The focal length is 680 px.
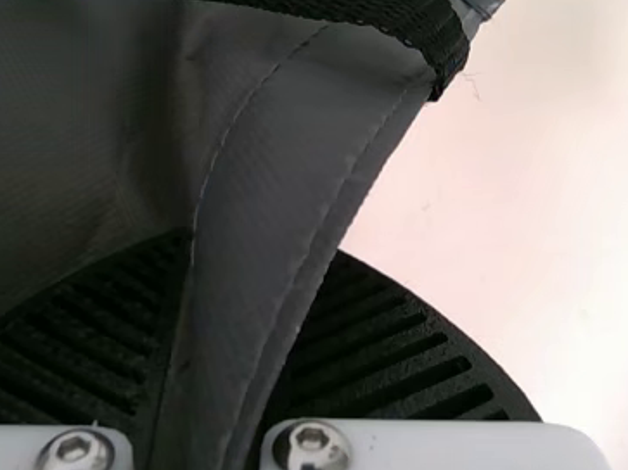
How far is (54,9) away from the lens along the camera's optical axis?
0.223m

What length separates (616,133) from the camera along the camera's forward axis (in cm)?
49.6

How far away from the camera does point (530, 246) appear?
1.434 ft

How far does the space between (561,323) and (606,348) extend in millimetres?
48

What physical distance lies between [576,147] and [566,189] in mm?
33

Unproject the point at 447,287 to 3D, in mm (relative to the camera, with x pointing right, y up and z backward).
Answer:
(77, -30, -398)

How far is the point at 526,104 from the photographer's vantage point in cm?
44.8

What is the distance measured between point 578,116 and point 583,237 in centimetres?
8.5

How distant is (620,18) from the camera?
1.676 feet

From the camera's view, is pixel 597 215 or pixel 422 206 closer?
pixel 422 206

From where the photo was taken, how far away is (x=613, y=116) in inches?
19.54

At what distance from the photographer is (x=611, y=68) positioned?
0.500m

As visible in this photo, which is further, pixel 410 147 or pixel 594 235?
pixel 594 235

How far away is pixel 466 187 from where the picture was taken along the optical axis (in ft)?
1.352

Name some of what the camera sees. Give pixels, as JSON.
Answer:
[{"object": "bag", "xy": [289, 156]}]

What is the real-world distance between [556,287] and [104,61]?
13.01 inches

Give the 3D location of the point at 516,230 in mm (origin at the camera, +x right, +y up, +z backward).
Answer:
(127, 3, -432)
